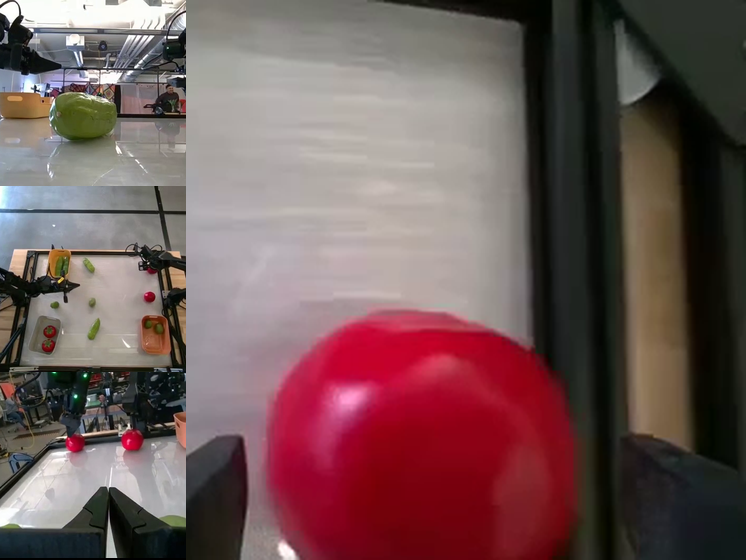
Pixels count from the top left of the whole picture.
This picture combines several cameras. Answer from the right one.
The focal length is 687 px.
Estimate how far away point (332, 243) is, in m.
0.188
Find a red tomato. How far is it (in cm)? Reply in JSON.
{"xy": [422, 466], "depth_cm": 13.0}
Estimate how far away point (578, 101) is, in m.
0.196
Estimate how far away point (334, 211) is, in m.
0.189
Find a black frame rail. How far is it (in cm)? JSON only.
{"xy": [572, 283], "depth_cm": 19.3}
